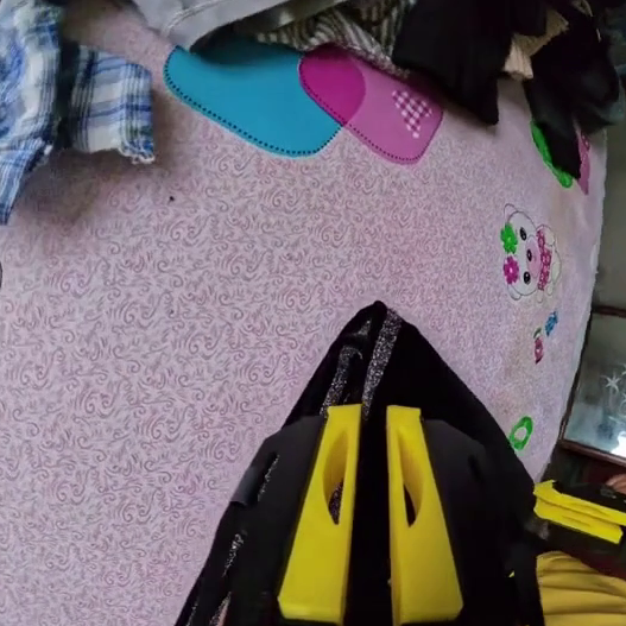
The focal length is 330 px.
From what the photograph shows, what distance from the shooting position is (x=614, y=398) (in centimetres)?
167.4

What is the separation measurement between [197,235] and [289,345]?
7.4 centimetres

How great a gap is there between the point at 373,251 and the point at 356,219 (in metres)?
0.023

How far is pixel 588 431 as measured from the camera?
1706mm

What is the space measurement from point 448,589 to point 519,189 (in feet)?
1.230

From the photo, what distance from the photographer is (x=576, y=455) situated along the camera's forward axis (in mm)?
1590

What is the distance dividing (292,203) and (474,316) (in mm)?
172

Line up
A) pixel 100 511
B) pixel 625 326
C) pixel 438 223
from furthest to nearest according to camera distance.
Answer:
pixel 625 326 > pixel 438 223 > pixel 100 511

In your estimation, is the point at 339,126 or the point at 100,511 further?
the point at 339,126

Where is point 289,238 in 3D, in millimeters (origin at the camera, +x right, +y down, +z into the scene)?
(-13, -42, 188)

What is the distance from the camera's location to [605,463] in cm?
143.4

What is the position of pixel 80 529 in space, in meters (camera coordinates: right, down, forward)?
(-0.120, 0.093, 0.119)

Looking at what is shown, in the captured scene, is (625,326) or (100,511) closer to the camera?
(100,511)

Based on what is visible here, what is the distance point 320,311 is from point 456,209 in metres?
0.152

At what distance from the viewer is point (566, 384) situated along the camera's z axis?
14.12 inches

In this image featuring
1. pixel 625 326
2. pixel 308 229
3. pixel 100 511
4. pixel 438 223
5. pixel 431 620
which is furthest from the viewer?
pixel 625 326

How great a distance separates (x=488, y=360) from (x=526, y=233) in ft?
0.501

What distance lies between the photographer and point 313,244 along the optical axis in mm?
194

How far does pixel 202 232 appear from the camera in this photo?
16.6 cm

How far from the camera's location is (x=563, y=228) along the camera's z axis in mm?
358

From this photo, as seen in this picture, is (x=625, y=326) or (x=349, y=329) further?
(x=625, y=326)

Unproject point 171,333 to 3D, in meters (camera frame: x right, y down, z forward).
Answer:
(-0.067, 0.007, 0.155)

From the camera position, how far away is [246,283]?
0.574 ft
